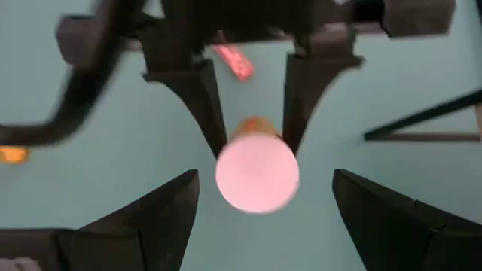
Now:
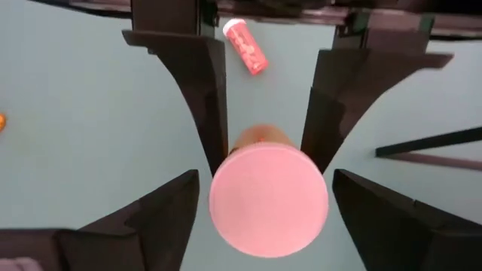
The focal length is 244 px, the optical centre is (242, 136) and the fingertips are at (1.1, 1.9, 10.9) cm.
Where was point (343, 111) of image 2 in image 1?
[302, 101]
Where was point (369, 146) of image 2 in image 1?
[356, 132]
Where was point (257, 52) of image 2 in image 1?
[244, 61]
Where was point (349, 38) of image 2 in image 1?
[301, 49]
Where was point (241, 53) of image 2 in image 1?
[230, 64]
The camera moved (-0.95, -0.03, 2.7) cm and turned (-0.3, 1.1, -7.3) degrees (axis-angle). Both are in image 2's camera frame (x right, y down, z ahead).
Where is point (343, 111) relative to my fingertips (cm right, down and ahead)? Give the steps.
In image 1: (302, 101)
Lens distortion: small
Without the rotation = (302, 101) rotated by (0.3, -1.1, 7.3) degrees = (301, 107)
Shift in x = 301 - 343 = -42 px
Pixels from centre = 301 - 242 = 59 px
Depth = (focal length * move right - pixels from centre * move ahead) / shift = (244 * (-0.95) - 59 * 2.7) / (-42) = (-231.8 - 159.3) / (-42) = -391.1 / (-42) = 9.3 cm
Right of the camera = (x - centre x) * depth / focal length = (343 - 242) * 9.3 / 244 = 3.8 cm
Down from the camera = (y - centre y) * depth / focal length = (111 - 136) * 9.3 / 244 = -1.0 cm
Offset = (right, down, depth) - fingertips = (3.8, -1.0, 9.3) - (1.1, 1.9, 10.9) = (2.7, -2.9, -1.6) cm
Between the fingers? no
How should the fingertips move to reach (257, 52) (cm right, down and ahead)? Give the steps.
In image 1: (244, 61)
Lens distortion: small
Without the rotation = (244, 61) rotated by (0.3, -1.1, 7.3) degrees = (249, 60)
Shift in x = 249 - 257 = -8 px, too small to triangulate
Estimated depth: about 27.4 cm
Right of the camera = (x - centre x) * depth / focal length = (257 - 242) * 27.4 / 244 = 1.7 cm
Down from the camera = (y - centre y) * depth / focal length = (52 - 136) * 27.4 / 244 = -9.4 cm
Offset = (right, down, depth) - fingertips = (1.7, -9.4, 27.4) - (1.1, 1.9, 10.9) = (0.6, -11.3, 16.5) cm
Between the fingers? no
